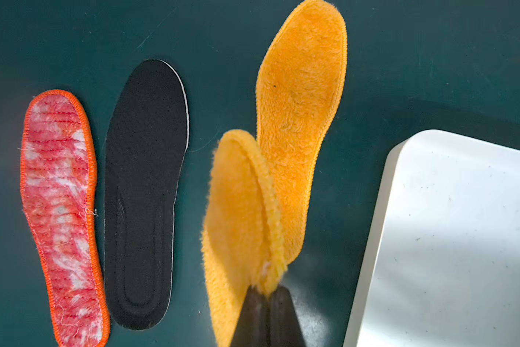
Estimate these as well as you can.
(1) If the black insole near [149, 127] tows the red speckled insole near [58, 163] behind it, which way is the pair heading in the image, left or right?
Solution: right
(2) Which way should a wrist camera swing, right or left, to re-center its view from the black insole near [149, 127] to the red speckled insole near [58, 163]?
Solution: left
